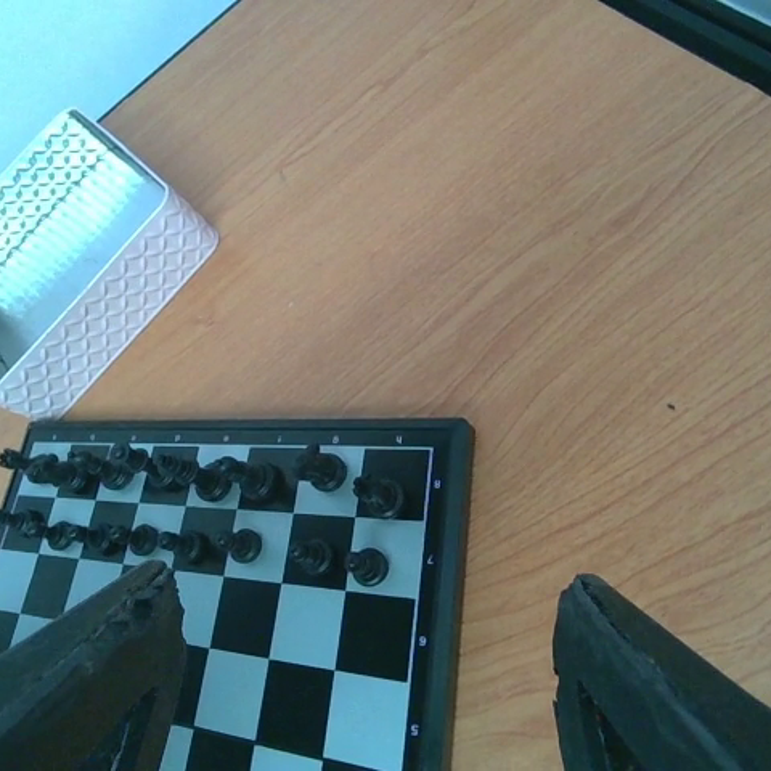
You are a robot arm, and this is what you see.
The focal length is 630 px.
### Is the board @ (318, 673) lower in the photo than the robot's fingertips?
Yes

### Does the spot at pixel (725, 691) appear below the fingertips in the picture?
Yes

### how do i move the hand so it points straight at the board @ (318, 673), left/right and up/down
Left by 2.2 centimetres; down by 15.3 centimetres

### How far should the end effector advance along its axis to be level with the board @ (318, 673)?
10.3 centimetres

